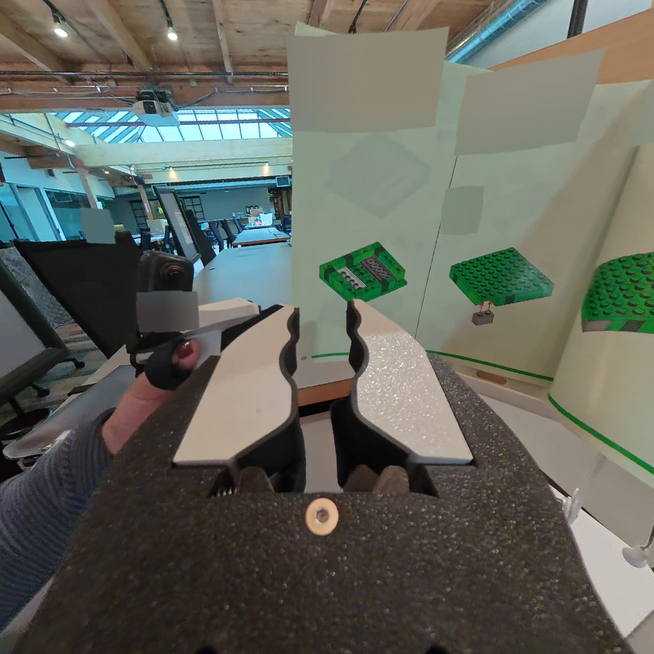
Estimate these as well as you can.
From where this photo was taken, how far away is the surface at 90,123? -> 4998 mm
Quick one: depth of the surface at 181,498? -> 56 mm
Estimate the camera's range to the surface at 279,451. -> 71 mm
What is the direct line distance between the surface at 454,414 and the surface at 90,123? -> 7548 mm
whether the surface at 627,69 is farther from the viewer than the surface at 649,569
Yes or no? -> No
